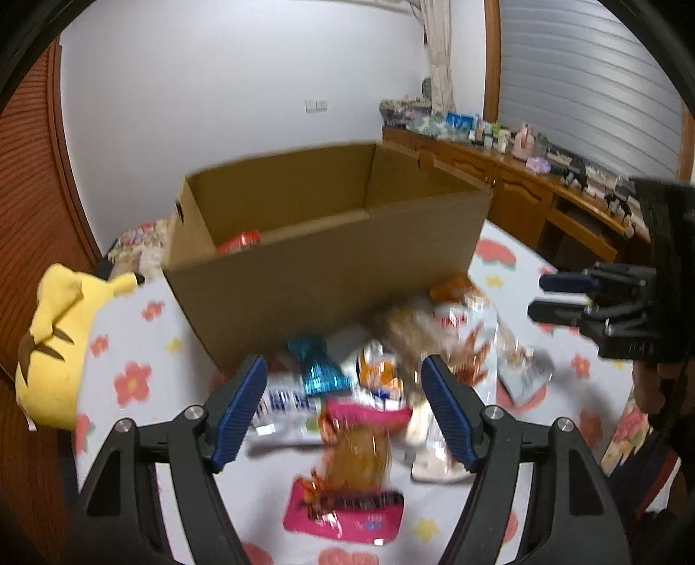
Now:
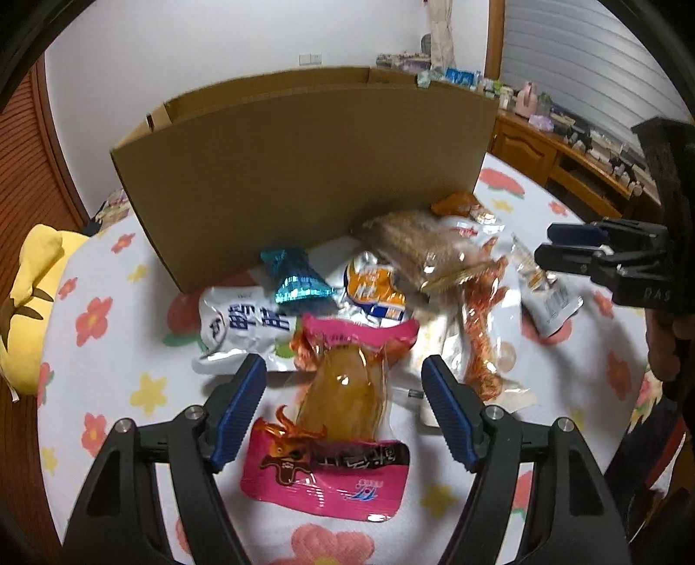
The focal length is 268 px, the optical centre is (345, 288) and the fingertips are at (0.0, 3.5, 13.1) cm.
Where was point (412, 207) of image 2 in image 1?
[413, 293]
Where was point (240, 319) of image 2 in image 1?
[279, 403]
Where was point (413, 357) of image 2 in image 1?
[408, 432]
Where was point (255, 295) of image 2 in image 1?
[287, 380]
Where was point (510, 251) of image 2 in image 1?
[493, 335]
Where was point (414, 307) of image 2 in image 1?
[410, 392]
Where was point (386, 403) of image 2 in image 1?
[388, 465]
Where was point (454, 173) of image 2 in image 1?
[451, 261]
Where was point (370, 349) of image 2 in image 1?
[377, 429]
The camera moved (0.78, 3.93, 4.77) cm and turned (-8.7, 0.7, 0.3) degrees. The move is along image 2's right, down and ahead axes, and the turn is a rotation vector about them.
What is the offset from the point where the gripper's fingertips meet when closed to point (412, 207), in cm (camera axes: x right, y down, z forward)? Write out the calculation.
Match in image 1: (413, 293)
Lens distortion: too large to triangulate
Estimated depth ≈ 23.2 cm
Right of the camera ≈ 6.1 cm
Down from the camera ≈ -7.5 cm
From the fingertips = (right, down, depth) − fingertips = (6.1, -7.5, 23.2) − (0.0, 3.5, 13.1) = (6.1, -11.0, 10.1) cm
Between the fingers? no
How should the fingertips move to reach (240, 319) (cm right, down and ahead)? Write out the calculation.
Match in image 1: (279, 403)
Lens distortion: too large to triangulate
Estimated depth ≈ 13.9 cm
Right of the camera ≈ -5.8 cm
Down from the camera ≈ 1.7 cm
From the fingertips = (right, down, depth) − fingertips = (-5.8, 1.7, 13.9) − (0.0, 3.5, 13.1) = (-5.8, -1.8, 0.8) cm
Between the fingers? no
